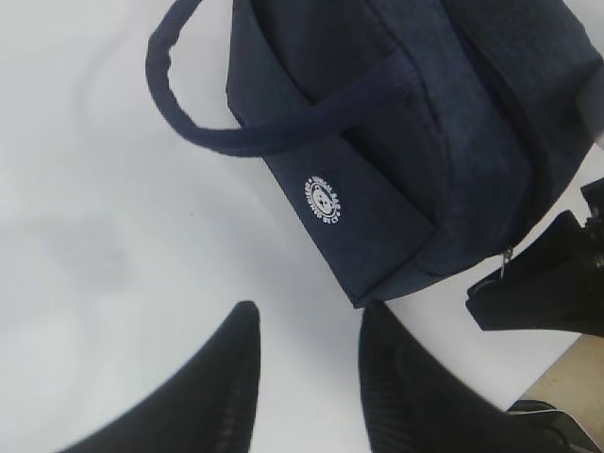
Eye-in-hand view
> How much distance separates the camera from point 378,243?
0.216 metres
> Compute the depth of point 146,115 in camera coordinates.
0.351 metres
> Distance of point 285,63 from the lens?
0.227 metres
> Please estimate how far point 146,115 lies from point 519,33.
0.269 metres
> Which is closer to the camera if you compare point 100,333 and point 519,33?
point 519,33
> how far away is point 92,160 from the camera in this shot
0.333 metres
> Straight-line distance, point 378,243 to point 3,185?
0.265 metres
